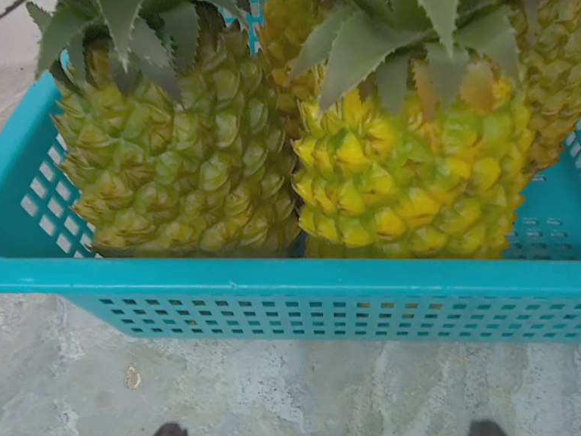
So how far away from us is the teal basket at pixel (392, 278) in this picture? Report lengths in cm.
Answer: 18.8 cm
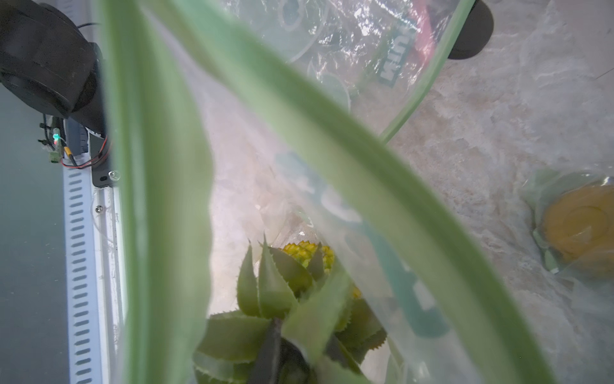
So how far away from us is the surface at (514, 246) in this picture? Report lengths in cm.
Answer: 30.4 cm
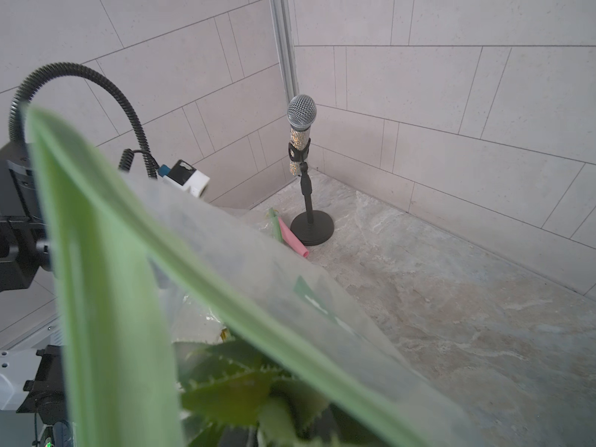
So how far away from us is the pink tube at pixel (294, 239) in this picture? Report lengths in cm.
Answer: 63.1 cm
